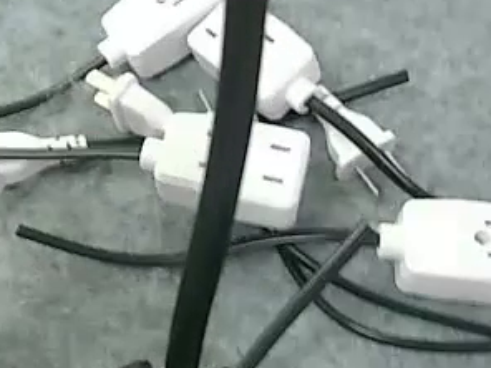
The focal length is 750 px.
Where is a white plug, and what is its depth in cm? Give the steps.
Location: (468, 251)
Edge pixels: (465, 303), (474, 200)
Apparent span = sqrt((474 - 465)**2 + (303 - 200)**2) = 103 px
Physical span ~ 3.4 cm
Depth = focal length * physical span / apparent span = 750 * 3.4 / 103 = 24.8 cm
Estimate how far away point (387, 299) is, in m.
0.256
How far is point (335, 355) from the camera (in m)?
0.250
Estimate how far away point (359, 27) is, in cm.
32.2
